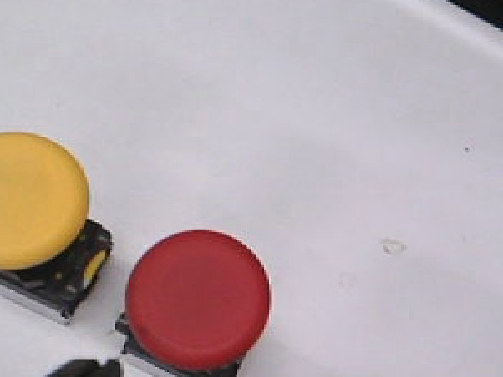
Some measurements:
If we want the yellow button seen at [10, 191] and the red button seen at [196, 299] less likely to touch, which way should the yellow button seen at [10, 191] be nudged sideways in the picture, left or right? Left
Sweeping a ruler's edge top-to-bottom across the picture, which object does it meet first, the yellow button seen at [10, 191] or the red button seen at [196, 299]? The yellow button
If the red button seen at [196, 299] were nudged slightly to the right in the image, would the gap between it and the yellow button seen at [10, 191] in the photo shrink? No
